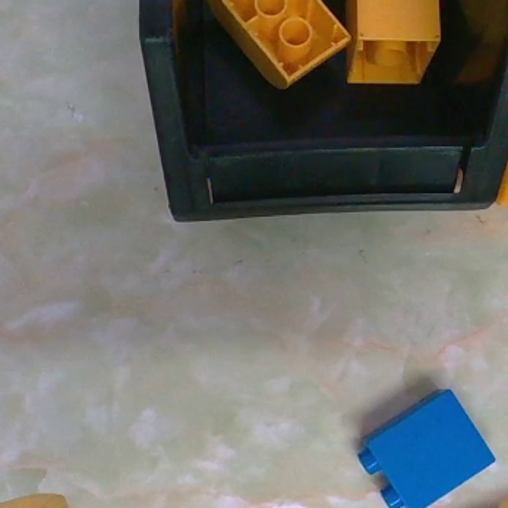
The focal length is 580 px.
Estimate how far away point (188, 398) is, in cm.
22.9
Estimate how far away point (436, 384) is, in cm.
23.2
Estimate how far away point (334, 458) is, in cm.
22.7
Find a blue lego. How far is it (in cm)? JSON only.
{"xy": [429, 450], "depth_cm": 21.3}
